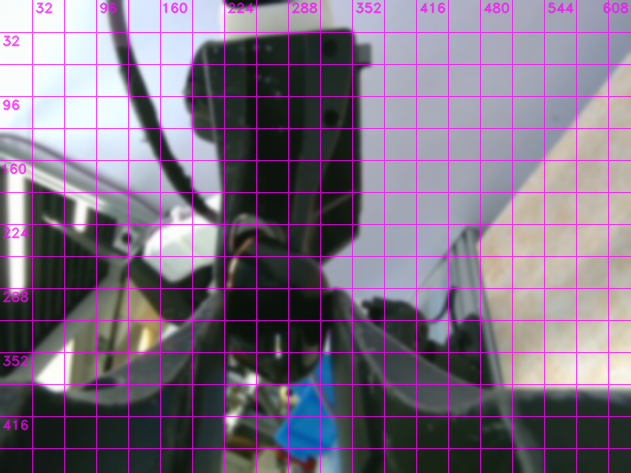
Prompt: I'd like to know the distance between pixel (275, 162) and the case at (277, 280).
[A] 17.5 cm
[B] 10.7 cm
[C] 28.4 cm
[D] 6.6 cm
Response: B

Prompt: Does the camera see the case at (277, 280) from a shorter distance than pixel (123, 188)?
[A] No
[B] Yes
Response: B

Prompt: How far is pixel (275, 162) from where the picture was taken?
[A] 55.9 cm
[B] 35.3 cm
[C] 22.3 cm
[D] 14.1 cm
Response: C

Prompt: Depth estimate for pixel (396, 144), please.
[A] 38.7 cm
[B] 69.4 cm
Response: B

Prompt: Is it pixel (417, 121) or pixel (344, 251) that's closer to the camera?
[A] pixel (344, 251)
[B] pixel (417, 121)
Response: B

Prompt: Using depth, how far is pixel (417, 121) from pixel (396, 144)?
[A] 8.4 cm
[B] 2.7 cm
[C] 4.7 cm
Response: C

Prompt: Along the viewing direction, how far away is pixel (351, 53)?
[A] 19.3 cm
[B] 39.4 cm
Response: A

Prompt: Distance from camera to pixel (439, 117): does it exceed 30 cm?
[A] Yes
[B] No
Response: A

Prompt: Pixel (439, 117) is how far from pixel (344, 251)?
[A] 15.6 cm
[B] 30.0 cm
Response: B

